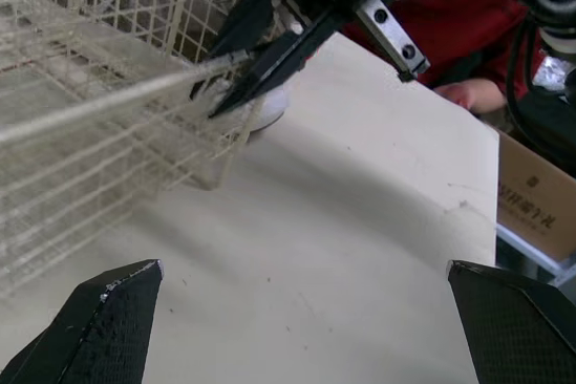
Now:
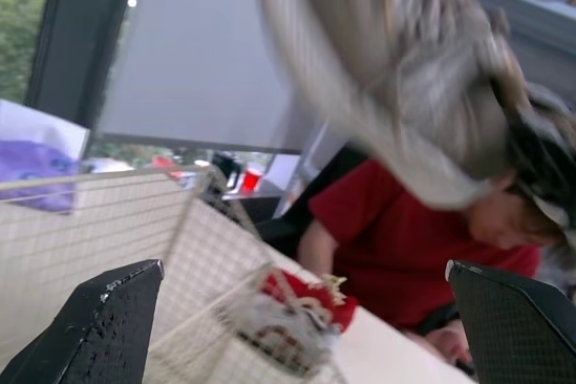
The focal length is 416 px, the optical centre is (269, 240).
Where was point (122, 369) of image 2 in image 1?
on the gripper
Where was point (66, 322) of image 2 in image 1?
on the gripper
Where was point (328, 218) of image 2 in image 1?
out of view
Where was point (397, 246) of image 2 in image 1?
out of view
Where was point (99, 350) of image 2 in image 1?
on the gripper
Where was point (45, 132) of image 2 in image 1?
out of view
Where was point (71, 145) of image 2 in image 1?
out of view
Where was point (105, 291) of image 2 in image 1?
on the gripper
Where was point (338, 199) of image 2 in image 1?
out of view
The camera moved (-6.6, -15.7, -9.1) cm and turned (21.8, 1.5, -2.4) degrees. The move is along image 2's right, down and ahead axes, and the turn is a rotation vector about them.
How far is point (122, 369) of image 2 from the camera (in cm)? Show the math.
Match in image 1: it moves with the camera, so can't triangulate
Depth by eye ≈ 7.7 cm
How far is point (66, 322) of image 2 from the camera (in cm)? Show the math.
Match in image 1: it moves with the camera, so can't triangulate
Depth by eye ≈ 6.7 cm
